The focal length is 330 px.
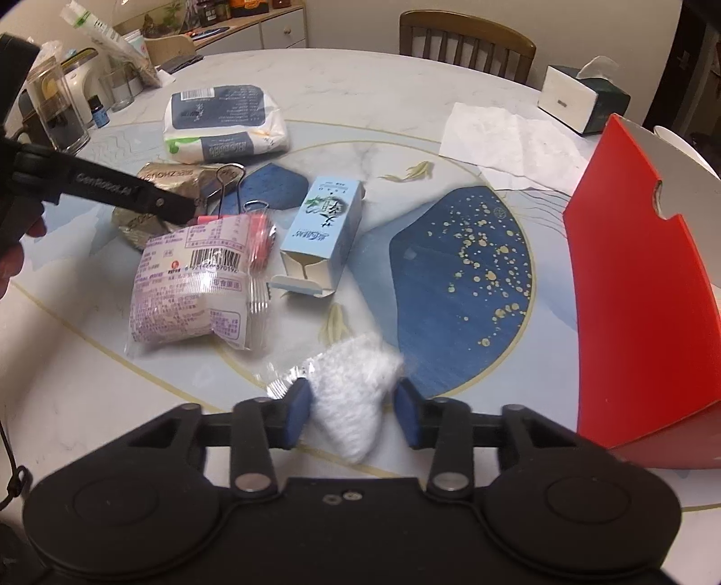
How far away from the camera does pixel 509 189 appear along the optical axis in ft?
0.851

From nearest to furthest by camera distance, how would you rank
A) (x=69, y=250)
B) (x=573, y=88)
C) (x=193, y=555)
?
(x=193, y=555) → (x=69, y=250) → (x=573, y=88)

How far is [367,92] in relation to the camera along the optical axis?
364 millimetres

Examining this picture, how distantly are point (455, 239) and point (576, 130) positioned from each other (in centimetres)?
31.9

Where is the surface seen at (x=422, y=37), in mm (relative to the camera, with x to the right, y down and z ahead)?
(235, -914, 842)

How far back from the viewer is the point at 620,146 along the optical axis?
0.482 feet

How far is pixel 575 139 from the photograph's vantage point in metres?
0.326

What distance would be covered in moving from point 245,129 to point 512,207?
0.247 metres

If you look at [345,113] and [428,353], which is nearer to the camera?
[428,353]

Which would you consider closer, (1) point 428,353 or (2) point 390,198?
(1) point 428,353

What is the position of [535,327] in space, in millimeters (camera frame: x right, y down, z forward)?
(115, 13, 190)

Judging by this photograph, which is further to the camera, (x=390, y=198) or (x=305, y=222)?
(x=390, y=198)

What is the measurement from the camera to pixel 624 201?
14.5 cm

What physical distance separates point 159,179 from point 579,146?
0.455 m

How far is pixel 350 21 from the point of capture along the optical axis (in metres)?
0.865

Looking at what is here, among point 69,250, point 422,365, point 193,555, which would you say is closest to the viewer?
point 193,555

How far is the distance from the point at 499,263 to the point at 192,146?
26.1 centimetres

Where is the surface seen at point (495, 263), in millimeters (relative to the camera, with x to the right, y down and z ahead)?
(98, -30, 216)

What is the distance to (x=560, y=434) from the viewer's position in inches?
2.75

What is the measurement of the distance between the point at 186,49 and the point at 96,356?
2.482 feet

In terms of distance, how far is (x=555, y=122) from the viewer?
1.142 feet

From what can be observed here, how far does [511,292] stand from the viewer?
203 millimetres

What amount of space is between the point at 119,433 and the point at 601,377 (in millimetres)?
277
